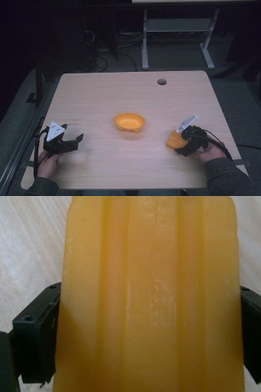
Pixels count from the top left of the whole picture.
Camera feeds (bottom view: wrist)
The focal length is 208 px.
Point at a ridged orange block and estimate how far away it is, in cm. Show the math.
Pixel: (147, 292)
Edge pixels: (61, 289), (240, 289)
Span in pixels = 240 - 61 = 179 px
True span ~ 6.9 cm
Distance from the camera = focal length * true span / span in pixels = 208 * 6.9 / 179 = 8.0 cm
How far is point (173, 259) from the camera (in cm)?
8.0
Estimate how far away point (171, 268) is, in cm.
7.9
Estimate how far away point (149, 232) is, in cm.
8.2
